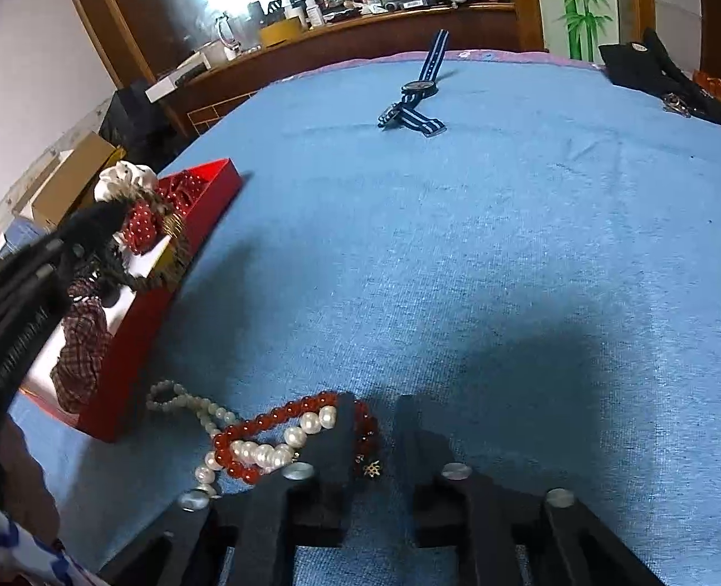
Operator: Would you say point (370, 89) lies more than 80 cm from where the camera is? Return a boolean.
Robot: False
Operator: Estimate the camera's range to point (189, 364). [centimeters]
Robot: 18.5 cm.
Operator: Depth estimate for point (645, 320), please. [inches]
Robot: 4.8 in.
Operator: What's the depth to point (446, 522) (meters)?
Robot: 0.062 m.
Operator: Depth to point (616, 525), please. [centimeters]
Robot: 7.7 cm.
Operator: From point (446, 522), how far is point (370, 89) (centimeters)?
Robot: 47.2 cm.
